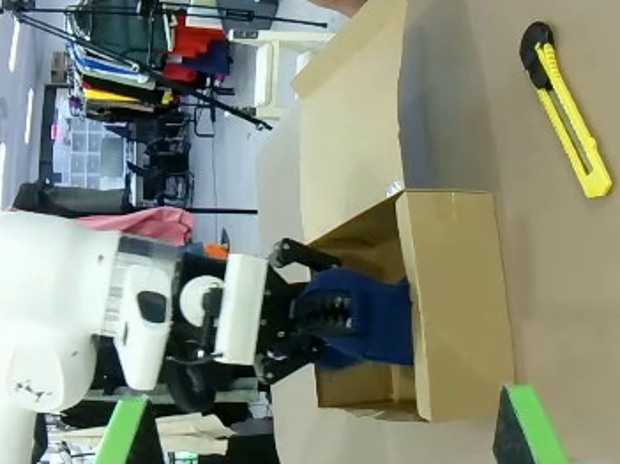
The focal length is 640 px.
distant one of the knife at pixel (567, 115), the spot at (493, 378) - the spot at (493, 378)
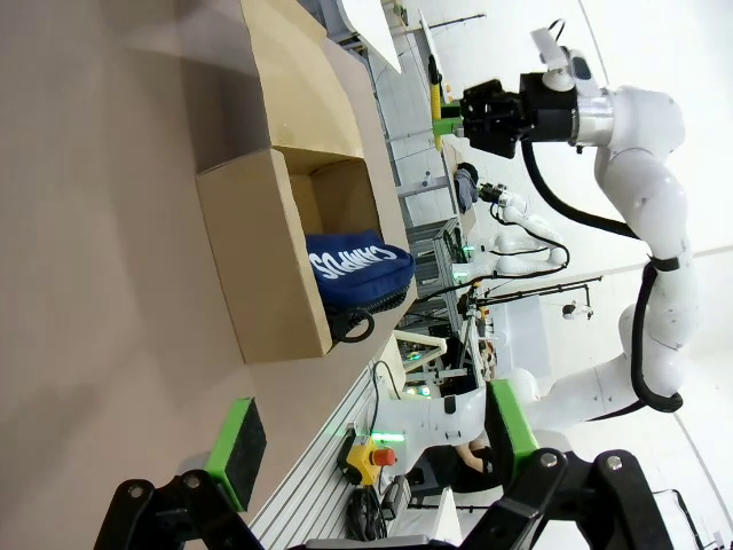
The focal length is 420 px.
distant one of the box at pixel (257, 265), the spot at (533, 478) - the box at pixel (257, 265)
